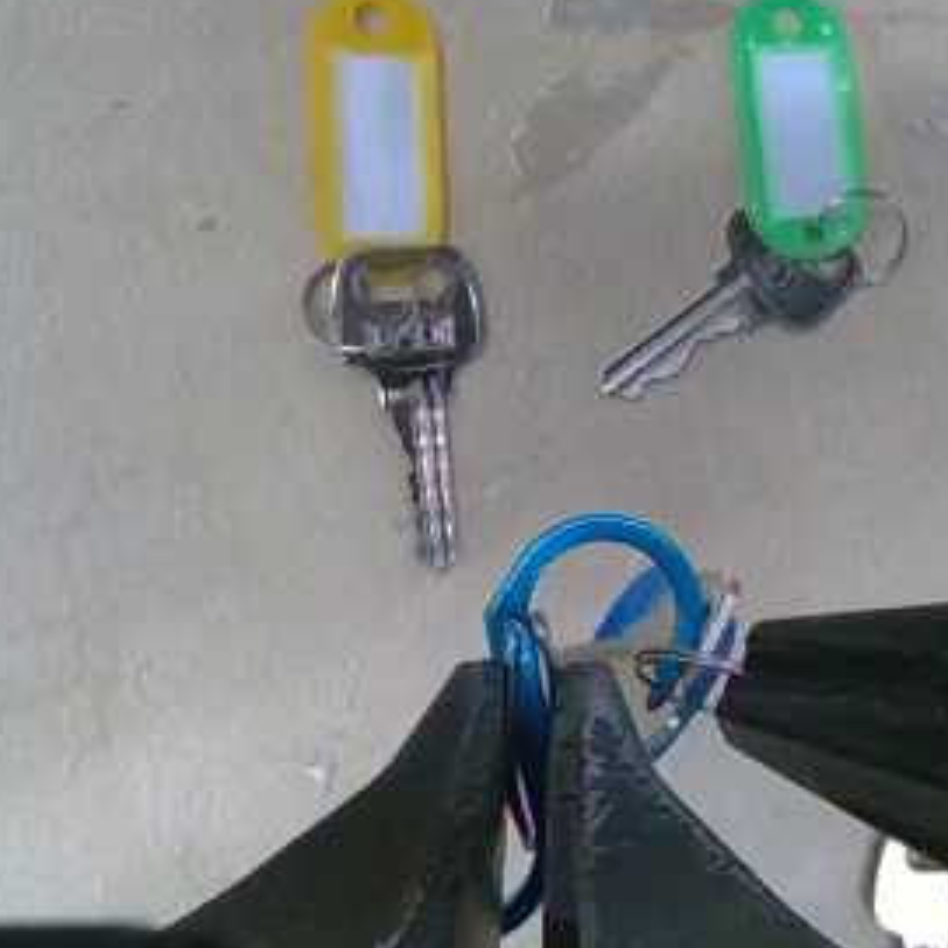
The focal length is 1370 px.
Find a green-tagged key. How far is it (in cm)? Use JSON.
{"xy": [792, 54], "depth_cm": 24.5}
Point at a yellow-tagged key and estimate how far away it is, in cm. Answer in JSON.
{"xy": [372, 43], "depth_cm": 22.3}
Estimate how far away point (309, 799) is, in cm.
22.1
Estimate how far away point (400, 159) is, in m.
0.224
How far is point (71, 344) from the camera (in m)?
0.212
